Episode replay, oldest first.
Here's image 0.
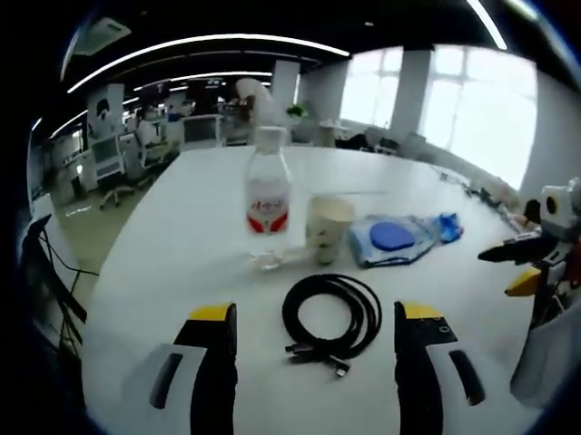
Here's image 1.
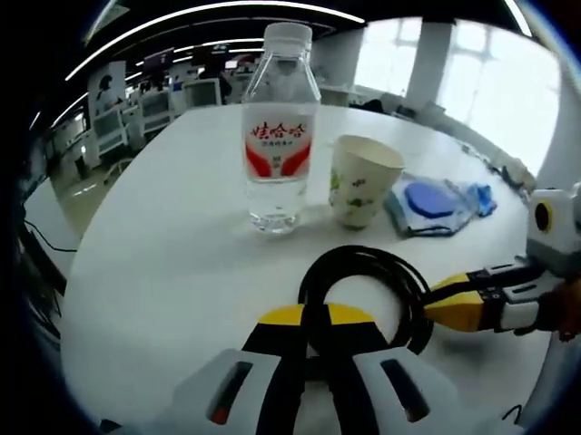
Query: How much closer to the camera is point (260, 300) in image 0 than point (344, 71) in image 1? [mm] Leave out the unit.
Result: 3226
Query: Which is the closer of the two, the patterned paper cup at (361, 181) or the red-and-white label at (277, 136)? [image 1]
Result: red-and-white label
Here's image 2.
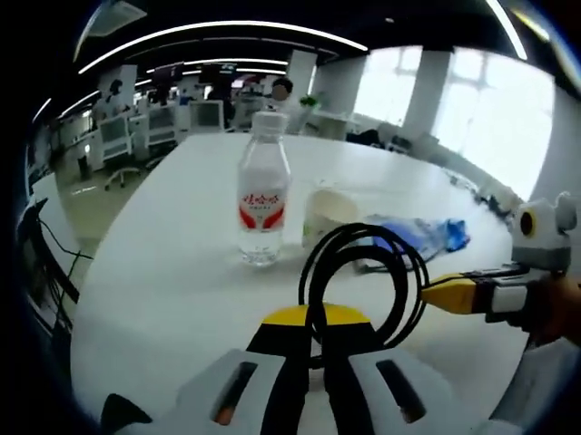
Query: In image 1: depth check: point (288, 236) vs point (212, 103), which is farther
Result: point (212, 103)
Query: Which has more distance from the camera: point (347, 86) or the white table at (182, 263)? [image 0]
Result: point (347, 86)
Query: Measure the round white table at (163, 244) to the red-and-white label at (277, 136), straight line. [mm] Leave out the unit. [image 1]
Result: 152
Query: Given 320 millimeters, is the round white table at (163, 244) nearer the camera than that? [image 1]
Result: yep
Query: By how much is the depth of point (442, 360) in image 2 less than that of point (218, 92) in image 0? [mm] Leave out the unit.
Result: 2183
